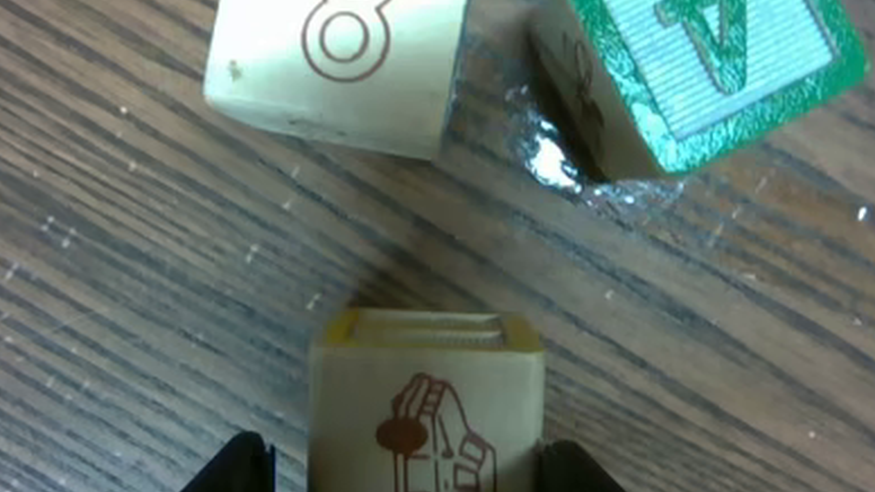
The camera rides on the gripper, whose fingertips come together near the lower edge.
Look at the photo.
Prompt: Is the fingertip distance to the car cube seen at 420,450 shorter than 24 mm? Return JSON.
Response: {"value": true}

